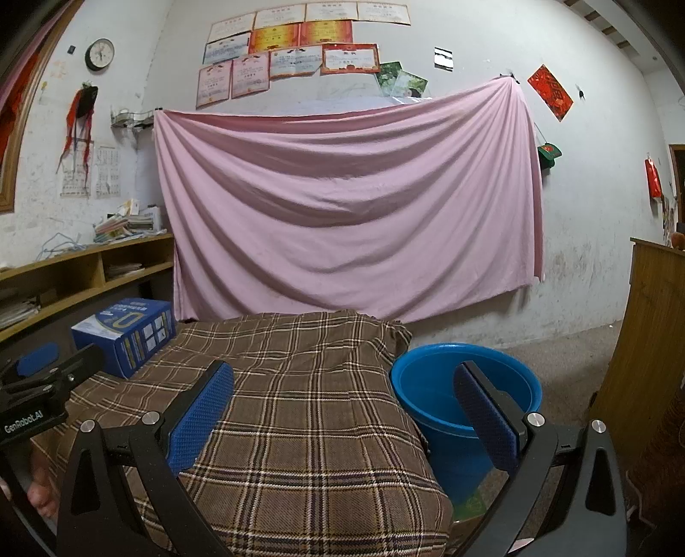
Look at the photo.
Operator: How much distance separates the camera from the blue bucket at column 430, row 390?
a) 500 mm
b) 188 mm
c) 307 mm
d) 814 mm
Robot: a
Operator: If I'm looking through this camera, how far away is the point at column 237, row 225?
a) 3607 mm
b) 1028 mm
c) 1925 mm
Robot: b
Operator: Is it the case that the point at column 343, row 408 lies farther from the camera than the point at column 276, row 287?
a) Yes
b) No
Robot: b
